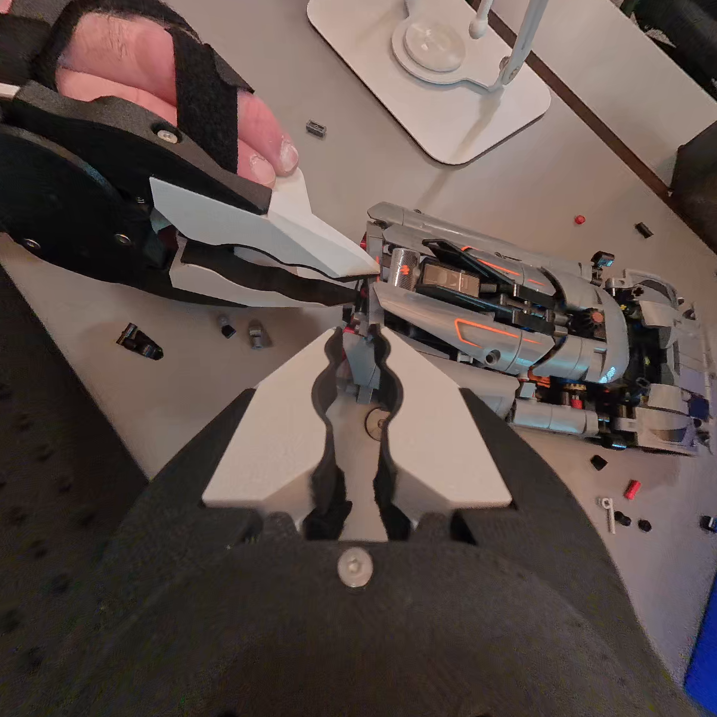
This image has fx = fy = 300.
Give me the range from the camera to the spot at pixel (x=680, y=389). -> ~19.4 cm
does the spot at pixel (x=573, y=332) sit closer to the lens than the spot at pixel (x=436, y=602) does -> no
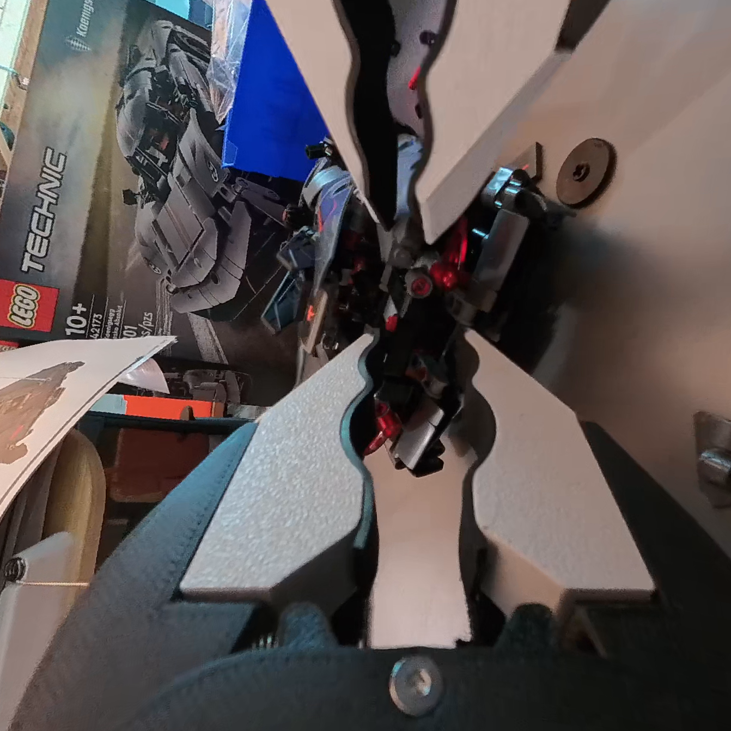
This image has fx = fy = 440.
Give me the range from the camera to the spot at pixel (x=10, y=566). -> ~24.0 cm
does the spot at pixel (x=688, y=440) sit closer to the lens than the spot at pixel (x=61, y=256) does -> yes
